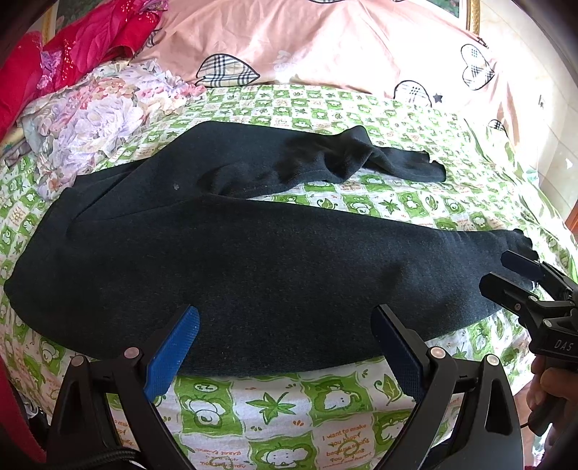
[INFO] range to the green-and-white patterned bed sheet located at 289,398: 0.113 m
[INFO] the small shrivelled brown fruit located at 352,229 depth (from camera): not in view
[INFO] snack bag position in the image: snack bag not visible
